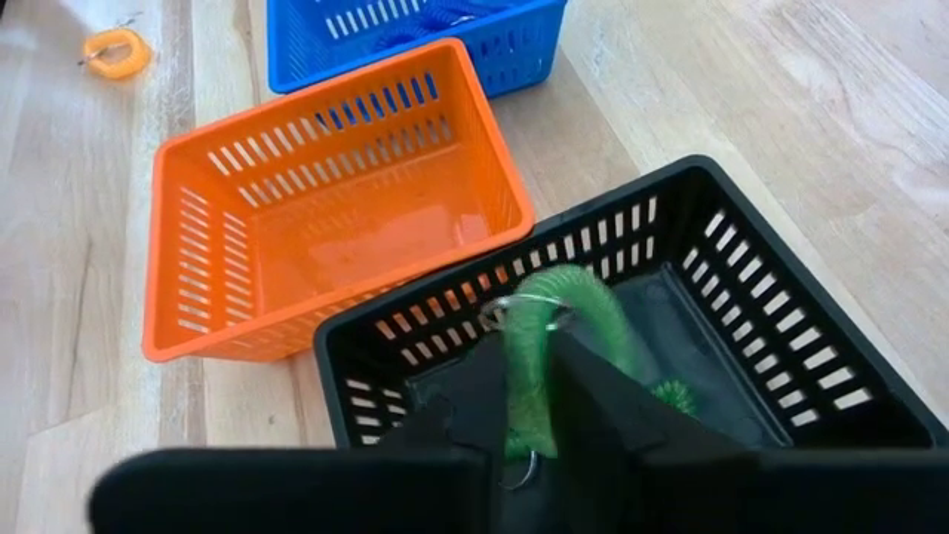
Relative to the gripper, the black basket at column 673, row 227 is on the right.
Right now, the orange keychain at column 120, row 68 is 39.4 centimetres from the gripper tips.
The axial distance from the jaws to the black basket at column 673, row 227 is 8.5 centimetres.
